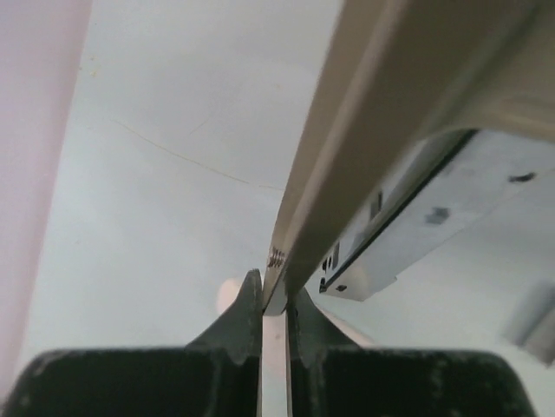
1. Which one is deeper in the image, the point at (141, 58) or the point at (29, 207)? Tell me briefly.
The point at (29, 207).
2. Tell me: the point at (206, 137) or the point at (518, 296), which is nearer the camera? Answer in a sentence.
It looks like the point at (518, 296) is nearer.
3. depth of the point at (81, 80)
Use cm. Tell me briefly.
About 35.9 cm.
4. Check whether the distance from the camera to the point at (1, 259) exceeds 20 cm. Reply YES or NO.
YES
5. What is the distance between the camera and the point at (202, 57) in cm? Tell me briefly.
Roughly 26.3 cm from the viewpoint.
